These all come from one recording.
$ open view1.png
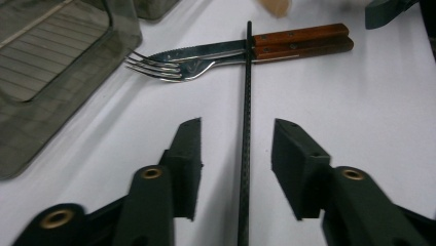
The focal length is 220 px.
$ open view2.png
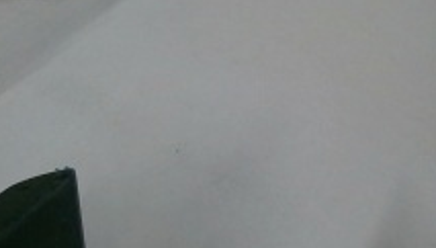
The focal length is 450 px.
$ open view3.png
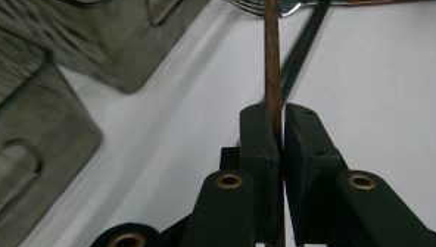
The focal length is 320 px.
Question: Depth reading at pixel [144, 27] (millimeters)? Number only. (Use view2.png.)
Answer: 200

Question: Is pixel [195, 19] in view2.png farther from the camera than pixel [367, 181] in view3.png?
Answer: Yes.

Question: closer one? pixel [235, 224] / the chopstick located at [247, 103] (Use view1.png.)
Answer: pixel [235, 224]

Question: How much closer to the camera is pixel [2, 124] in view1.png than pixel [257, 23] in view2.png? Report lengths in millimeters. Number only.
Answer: 94

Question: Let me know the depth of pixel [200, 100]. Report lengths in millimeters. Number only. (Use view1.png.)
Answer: 171

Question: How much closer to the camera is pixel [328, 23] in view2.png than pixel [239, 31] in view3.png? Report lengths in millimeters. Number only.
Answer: 38

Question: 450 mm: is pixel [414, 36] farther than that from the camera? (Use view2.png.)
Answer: No.

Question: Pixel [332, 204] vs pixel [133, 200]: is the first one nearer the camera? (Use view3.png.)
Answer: Yes.

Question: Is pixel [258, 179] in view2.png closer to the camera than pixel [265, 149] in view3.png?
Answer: No.

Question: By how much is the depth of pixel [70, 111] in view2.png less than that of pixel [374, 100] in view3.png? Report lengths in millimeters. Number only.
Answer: 50

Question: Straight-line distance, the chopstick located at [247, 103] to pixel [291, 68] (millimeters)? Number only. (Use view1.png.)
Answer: 61

